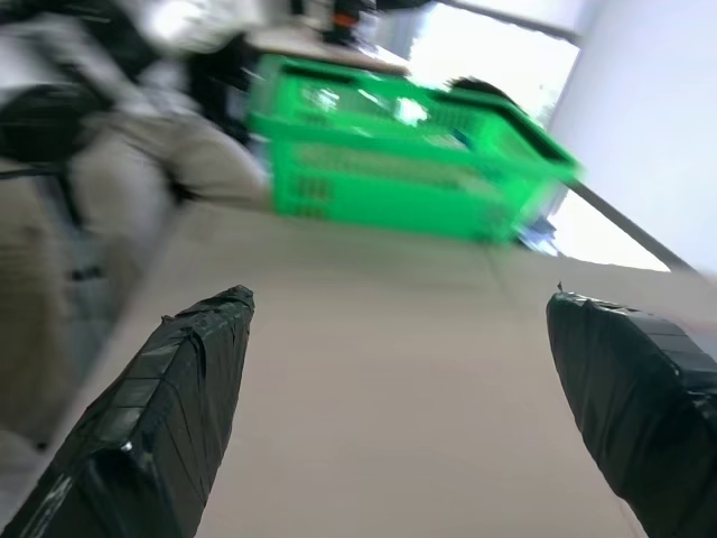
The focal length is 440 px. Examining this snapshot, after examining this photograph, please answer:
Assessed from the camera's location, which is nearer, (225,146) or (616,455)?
(616,455)

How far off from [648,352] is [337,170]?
498 mm

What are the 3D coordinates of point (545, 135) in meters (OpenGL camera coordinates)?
(0.262, 0.183, -0.600)

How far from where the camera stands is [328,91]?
2.446 feet

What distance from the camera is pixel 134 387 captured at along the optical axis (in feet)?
0.202

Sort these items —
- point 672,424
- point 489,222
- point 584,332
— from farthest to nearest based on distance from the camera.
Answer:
point 489,222
point 584,332
point 672,424

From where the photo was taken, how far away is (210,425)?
7.5 cm

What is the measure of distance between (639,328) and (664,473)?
0.022 metres

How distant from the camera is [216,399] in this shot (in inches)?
3.08

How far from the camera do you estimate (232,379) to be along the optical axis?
8.8 centimetres

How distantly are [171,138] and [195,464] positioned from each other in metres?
0.808

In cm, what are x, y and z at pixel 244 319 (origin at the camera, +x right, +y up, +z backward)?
(-2.4, -1.1, -9.6)

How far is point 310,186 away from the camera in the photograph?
1.899 feet

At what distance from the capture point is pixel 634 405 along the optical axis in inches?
2.76

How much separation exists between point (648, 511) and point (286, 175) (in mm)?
570

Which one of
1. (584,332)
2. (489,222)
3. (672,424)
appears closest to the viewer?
(672,424)

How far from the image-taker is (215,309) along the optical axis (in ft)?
0.286

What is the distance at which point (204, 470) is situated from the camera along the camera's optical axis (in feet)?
0.240

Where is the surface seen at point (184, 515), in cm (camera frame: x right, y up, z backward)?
(-2.6, -3.7, -6.6)

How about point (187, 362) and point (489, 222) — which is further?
point (489, 222)

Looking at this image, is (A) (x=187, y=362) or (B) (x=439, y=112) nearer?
(A) (x=187, y=362)
